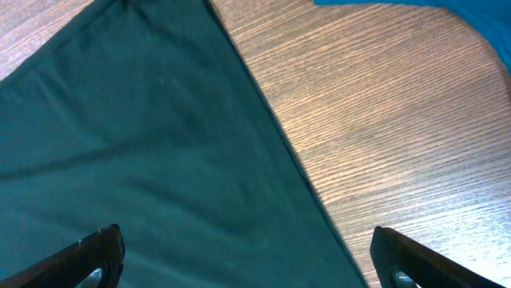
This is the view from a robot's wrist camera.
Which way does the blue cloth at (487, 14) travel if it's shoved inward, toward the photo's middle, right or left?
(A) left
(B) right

(A) left

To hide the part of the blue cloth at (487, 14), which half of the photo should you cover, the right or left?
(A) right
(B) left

(A) right

